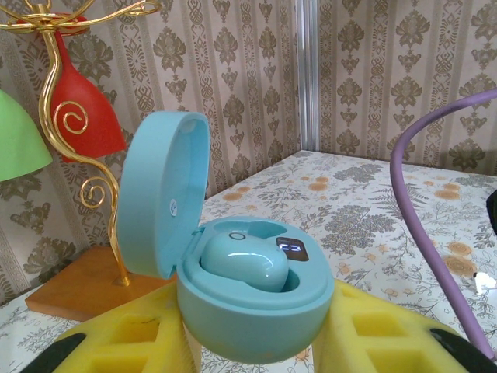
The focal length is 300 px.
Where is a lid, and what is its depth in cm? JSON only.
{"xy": [166, 163], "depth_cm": 5.7}
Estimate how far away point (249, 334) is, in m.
0.060
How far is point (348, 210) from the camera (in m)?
0.537
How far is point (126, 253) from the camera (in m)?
0.061
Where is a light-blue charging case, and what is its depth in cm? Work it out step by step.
Location: (247, 324)
Endpoints: (128, 150), (304, 347)
Apparent size = sqrt((304 - 128)**2 + (347 - 150)**2) = 264 px
True size ~ 5.5 cm
Distance from the camera = focal length * true size / apparent size = 300 * 5.5 / 264 = 6.2 cm
